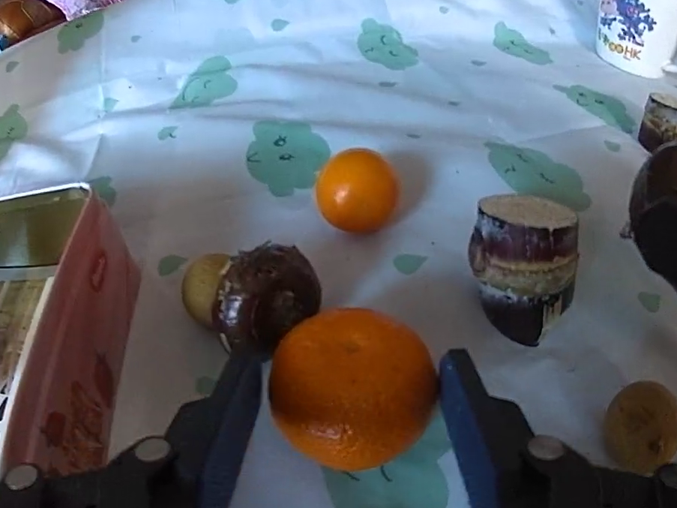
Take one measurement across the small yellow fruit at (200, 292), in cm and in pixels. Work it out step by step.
Actual size: about 2.4 cm
Opposite edges: (193, 320), (210, 254)
Size in pixels = sqrt((210 - 193)^2 + (320 - 254)^2) = 68 px
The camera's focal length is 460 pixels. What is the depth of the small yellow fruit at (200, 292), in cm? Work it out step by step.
Depth = focal length * actual size / size in pixels = 460 * 2.4 / 68 = 16.2 cm
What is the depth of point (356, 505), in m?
0.115
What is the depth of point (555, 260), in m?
0.136
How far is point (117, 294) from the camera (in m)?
0.157
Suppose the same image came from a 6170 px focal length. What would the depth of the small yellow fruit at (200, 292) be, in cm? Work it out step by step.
Depth = focal length * actual size / size in pixels = 6170 * 2.4 / 68 = 217.8 cm
